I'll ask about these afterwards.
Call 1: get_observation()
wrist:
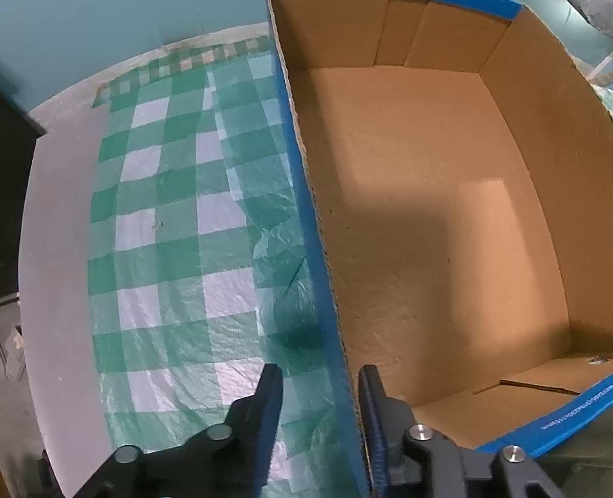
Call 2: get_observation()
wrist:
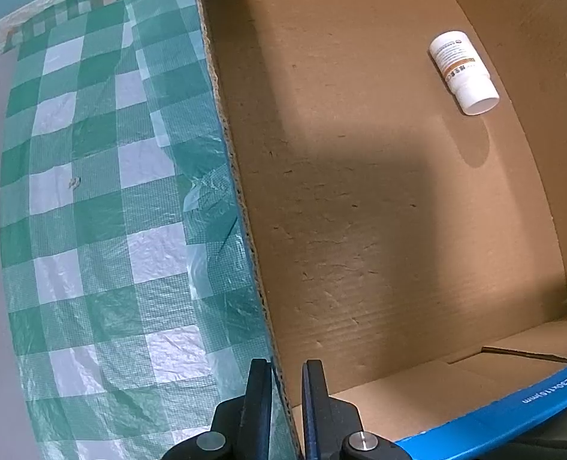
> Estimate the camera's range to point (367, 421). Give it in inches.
5.3
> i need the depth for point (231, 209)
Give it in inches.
8.3
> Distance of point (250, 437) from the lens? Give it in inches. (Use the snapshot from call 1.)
2.8
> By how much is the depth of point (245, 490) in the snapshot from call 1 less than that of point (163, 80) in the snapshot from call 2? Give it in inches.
6.7
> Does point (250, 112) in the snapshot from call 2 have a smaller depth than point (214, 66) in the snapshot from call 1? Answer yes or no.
yes
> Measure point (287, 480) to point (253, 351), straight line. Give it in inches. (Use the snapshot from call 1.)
3.7
